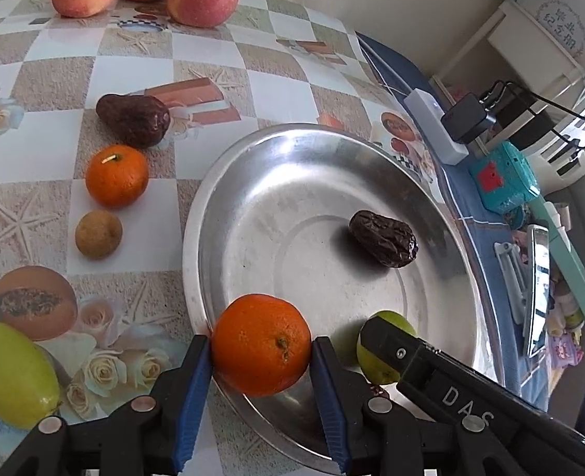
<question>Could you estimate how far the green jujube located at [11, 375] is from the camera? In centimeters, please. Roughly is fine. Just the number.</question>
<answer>8</answer>
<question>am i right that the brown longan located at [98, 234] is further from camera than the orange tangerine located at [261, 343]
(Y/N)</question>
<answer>Y</answer>
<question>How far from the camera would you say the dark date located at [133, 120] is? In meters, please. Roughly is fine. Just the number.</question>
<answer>0.16</answer>
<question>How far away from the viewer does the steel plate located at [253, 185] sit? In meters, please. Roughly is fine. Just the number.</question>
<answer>0.20</answer>
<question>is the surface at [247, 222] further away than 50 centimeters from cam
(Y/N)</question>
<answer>N</answer>
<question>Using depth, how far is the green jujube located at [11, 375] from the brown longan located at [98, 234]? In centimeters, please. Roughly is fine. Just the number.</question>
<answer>8</answer>
